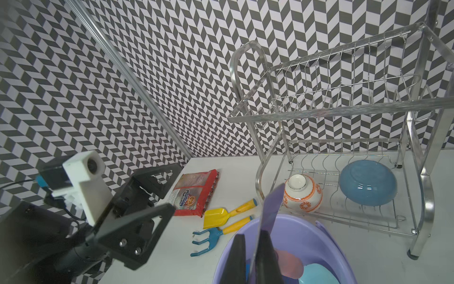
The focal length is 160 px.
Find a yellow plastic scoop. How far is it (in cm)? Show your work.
Position in the image: (216, 217)
Edge pixels: (204, 220), (249, 209)
Apparent span = √((249 - 204)² + (220 - 209)²) = 46 px
Physical span ≈ 16.4 cm
Depth = focal length × physical span / apparent span = 160 × 16.4 / 46 = 57.0 cm
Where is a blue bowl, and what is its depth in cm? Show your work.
Position in the image: (368, 184)
Edge pixels: (368, 160), (368, 205)
Apparent span = 205 - 160 = 45 px
Physical span ≈ 9.9 cm
Depth = focal length × physical span / apparent span = 160 × 9.9 / 45 = 35.2 cm
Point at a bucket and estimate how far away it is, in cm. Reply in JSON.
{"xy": [297, 237], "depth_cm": 28.4}
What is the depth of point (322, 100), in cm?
48.9
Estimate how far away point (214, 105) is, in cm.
65.0
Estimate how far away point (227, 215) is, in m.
0.541
